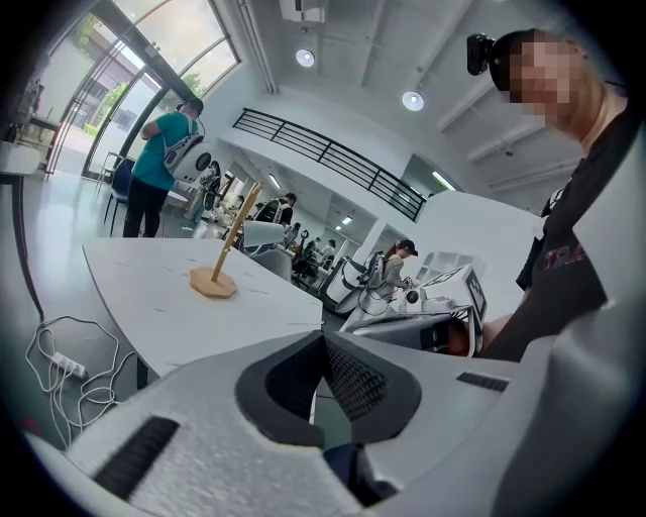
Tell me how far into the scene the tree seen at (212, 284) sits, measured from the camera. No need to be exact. 40 centimetres
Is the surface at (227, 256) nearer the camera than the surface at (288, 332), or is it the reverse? The surface at (288, 332)
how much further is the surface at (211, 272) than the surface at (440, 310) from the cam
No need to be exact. 32 centimetres
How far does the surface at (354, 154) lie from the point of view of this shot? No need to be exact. 354 centimetres
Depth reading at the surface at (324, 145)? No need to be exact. 354 centimetres
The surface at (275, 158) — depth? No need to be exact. 356 centimetres
